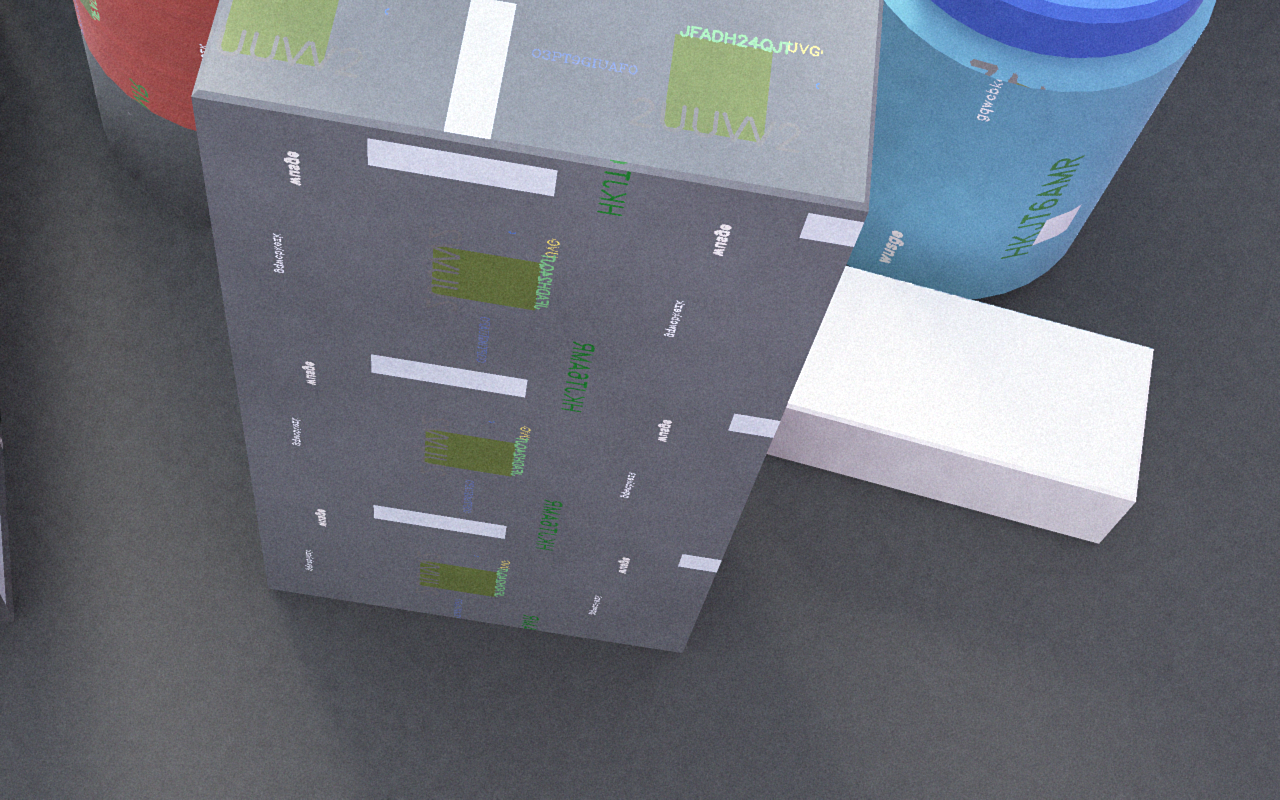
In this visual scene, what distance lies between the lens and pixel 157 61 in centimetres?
38.7

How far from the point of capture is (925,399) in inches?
16.25

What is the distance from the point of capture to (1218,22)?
20.08 inches

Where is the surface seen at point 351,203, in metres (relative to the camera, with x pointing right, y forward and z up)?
(-0.041, 0.261, 0.028)

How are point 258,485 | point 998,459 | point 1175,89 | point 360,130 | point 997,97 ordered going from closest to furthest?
point 360,130 < point 258,485 < point 997,97 < point 998,459 < point 1175,89

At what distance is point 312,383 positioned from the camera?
0.31 meters

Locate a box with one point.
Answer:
[526, 286]

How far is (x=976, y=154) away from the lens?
1.302 ft

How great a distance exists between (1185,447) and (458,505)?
194 millimetres

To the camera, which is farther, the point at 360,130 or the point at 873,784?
the point at 873,784

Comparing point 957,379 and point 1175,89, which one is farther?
point 1175,89

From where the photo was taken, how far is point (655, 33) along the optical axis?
256 millimetres

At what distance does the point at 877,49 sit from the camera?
0.26m

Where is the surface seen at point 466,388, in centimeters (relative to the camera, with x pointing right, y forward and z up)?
(-2.9, 30.6, 0.2)

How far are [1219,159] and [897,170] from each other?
0.12 metres

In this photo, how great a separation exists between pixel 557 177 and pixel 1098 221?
26.0cm

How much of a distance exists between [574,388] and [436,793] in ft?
0.40

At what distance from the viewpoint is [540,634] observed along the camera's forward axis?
0.40m
